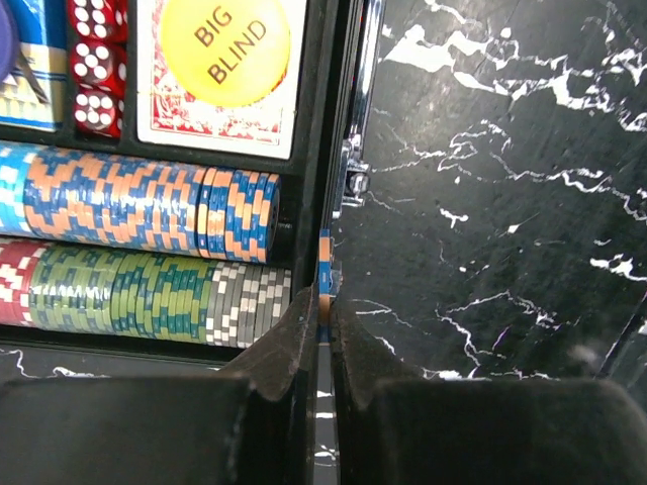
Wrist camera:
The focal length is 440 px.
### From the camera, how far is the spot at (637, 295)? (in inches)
Around 9.9 inches.

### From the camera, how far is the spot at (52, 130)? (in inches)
Around 7.2 inches.

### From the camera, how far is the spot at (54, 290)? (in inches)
Around 7.2 inches.

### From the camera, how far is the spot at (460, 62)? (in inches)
Around 8.2 inches.

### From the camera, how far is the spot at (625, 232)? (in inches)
Around 9.4 inches.

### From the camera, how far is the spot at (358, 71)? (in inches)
Around 8.0 inches.

